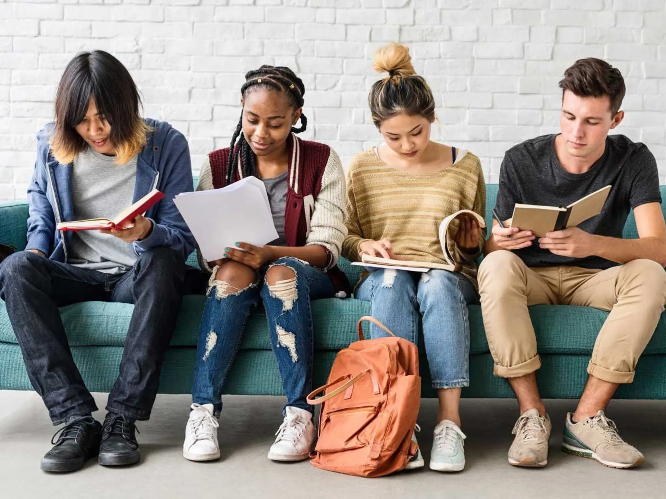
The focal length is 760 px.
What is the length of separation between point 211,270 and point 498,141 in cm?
152

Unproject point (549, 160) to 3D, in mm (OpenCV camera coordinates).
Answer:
(626, -256, 2184)

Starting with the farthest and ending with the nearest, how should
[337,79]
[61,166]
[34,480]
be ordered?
[337,79]
[61,166]
[34,480]

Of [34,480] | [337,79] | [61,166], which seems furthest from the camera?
[337,79]

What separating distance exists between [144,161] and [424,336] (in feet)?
3.09

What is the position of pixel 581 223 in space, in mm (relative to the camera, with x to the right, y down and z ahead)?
(714, -74, 2170)

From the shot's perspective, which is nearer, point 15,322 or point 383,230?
point 15,322

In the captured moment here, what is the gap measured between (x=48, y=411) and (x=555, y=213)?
4.71 feet

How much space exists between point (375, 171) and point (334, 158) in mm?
134

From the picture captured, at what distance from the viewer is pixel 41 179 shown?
2.21m

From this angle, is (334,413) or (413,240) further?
(413,240)

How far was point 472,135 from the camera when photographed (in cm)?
315

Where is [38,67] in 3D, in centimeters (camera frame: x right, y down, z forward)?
(-121, -75, 312)

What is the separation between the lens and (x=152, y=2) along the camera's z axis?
3.10 meters

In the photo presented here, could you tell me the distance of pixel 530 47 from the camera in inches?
123

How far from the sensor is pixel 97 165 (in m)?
2.20

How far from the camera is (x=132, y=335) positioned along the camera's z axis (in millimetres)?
1925

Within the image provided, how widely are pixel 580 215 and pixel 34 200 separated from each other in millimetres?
1538

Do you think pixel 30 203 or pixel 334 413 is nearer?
pixel 334 413

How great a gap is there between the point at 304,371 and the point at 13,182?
6.07 ft

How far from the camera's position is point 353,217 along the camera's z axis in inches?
92.0

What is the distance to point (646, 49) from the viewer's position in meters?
3.11

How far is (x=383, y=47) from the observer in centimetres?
232
